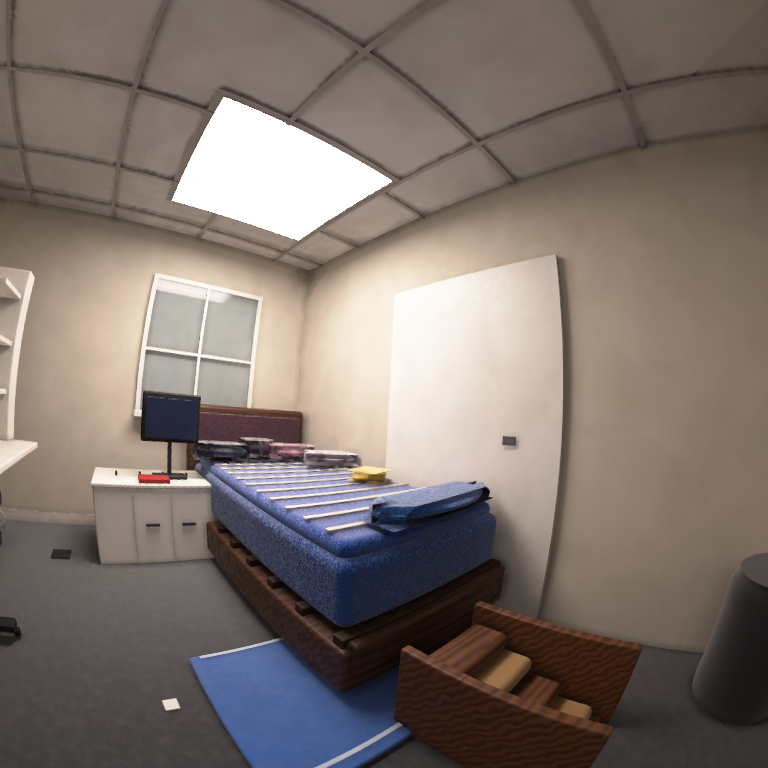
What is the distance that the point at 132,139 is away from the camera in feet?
4.526

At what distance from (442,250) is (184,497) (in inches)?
97.28

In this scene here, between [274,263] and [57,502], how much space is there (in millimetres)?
3122

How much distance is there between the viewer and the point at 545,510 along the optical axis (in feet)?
5.209

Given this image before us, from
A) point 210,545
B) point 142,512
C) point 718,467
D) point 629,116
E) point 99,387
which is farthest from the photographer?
point 99,387

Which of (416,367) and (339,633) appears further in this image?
(416,367)

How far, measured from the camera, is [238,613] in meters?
1.472

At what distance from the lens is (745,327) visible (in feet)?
3.087

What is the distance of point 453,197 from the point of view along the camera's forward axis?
2.206 m

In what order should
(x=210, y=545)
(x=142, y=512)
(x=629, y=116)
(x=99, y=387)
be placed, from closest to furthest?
(x=629, y=116) → (x=142, y=512) → (x=210, y=545) → (x=99, y=387)

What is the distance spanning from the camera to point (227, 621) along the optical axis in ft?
4.503

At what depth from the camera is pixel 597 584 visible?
1.325 metres

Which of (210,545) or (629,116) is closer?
(629,116)

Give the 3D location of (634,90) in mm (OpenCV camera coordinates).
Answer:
(1180, -1382, 909)

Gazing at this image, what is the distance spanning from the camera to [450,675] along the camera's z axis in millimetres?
724

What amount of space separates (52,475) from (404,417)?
9.624 feet

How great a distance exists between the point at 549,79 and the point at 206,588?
10.758ft

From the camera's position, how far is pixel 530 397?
1737mm

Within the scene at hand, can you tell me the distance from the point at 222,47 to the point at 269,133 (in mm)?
641

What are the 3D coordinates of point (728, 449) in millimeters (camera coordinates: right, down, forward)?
(1511, 287, 975)

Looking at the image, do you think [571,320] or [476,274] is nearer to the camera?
[571,320]

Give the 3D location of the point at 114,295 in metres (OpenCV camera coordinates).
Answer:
(-2.297, -0.754, 2.284)

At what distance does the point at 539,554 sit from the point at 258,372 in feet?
9.360
